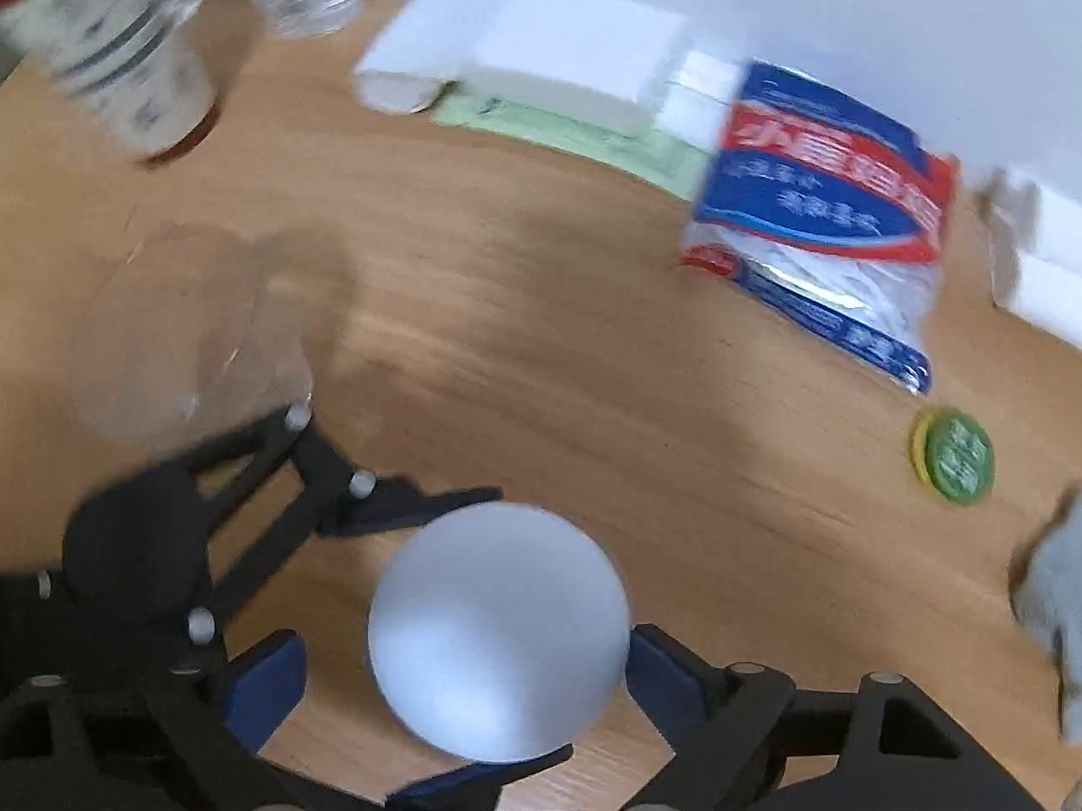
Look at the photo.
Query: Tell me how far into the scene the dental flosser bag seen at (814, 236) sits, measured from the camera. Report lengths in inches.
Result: It's about 9.0 inches away.
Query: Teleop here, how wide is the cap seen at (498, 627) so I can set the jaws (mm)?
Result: My estimate is 58 millimetres.
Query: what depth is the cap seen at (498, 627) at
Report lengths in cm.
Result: 13.1 centimetres or so.
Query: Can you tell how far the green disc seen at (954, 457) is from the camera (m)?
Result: It's roughly 0.219 metres from the lens.
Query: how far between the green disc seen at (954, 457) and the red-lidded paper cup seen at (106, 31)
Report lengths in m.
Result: Around 0.445 metres.
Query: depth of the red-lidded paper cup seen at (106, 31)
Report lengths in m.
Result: Somewhere near 0.210 metres.
